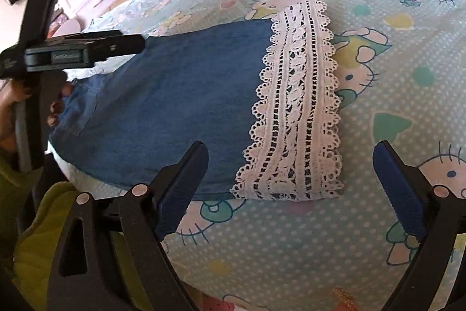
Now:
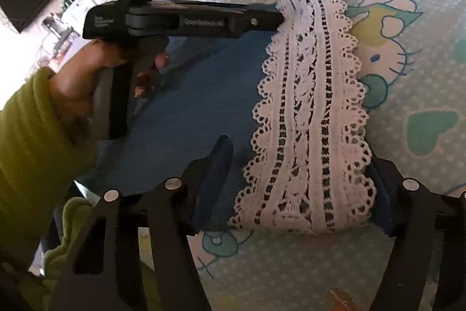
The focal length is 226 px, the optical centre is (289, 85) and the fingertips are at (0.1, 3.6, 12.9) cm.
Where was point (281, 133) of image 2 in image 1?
[274, 127]
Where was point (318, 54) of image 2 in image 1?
[307, 71]
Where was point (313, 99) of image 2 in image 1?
[302, 104]
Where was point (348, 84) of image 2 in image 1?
[328, 96]
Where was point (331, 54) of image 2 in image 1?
[317, 72]
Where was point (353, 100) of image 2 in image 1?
[330, 108]
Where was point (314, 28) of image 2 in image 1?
[305, 49]
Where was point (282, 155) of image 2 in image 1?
[275, 143]
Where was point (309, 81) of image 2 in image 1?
[299, 91]
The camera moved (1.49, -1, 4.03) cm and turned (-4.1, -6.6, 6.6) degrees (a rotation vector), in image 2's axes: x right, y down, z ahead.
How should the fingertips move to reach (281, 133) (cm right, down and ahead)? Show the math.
In image 1: (274, 127)
Lens distortion: small
Corrected for the turn = (274, 127) rotated by (4.1, 6.6, -6.6) degrees = (304, 110)
Disparity in x = 304 - 281 = 23 px
Pixels from centre = 304 - 289 = 15 px
Depth = (focal length * move right - pixels from centre * move ahead) / disparity = (226 * 1.49 - 15 * 4.03) / 23 = (336.74 - 60.45) / 23 = 276.29 / 23 = 12.0 cm
Right of the camera = (x - centre x) * depth / focal length = (281 - 289) * 12.0 / 226 = -0.4 cm
Down from the camera = (y - centre y) * depth / focal length = (133 - 85) * 12.0 / 226 = 2.5 cm
From the fingertips = (right, down, depth) - fingertips = (-0.4, 2.5, 12.0) - (0.1, 3.6, 12.9) = (-0.5, -1.1, -0.9) cm
Between the fingers? maybe
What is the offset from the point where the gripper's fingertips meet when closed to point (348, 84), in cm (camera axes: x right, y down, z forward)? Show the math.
In image 1: (328, 96)
Lens distortion: too large to triangulate
Estimated depth ~ 11.8 cm
Right of the camera = (x - centre x) * depth / focal length = (348 - 289) * 11.8 / 226 = 3.1 cm
Down from the camera = (y - centre y) * depth / focal length = (84 - 85) * 11.8 / 226 = -0.1 cm
From the fingertips = (right, down, depth) - fingertips = (3.1, -0.1, 11.8) - (0.1, 3.6, 12.9) = (3.0, -3.7, -1.1) cm
Between the fingers? no
